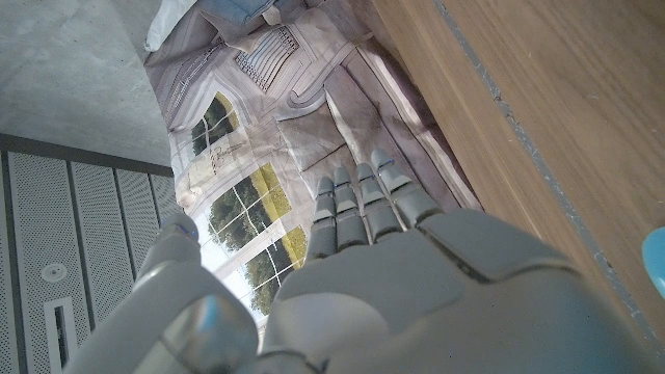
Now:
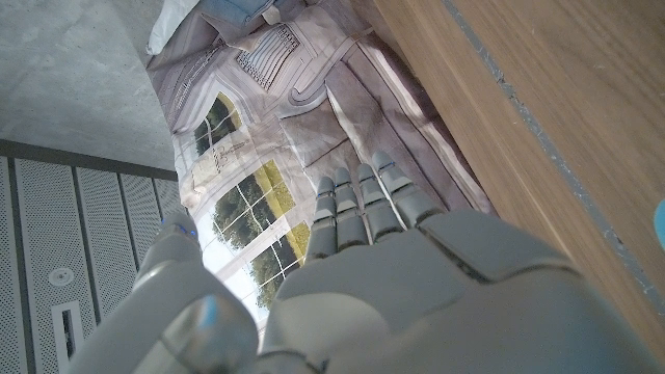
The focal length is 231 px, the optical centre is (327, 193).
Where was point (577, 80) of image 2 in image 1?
[571, 107]
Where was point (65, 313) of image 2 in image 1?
[58, 309]
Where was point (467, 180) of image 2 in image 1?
[462, 189]
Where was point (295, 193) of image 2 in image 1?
[291, 197]
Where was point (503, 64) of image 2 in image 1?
[500, 83]
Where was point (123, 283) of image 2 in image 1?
[117, 280]
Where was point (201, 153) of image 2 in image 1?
[197, 153]
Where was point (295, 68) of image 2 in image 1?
[294, 70]
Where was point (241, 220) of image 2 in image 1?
[237, 222]
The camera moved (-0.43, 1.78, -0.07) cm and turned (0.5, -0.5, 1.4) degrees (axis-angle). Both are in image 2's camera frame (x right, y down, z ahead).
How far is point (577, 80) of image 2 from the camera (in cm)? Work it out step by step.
Match in image 1: (571, 107)
Lens distortion: small, but non-square pixels can throw off triangulation
Estimated depth ≈ 20.1 cm
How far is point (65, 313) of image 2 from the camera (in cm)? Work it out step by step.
Match in image 1: (58, 309)
Lens distortion: small, but non-square pixels can throw off triangulation
Estimated depth ≈ 95.1 cm
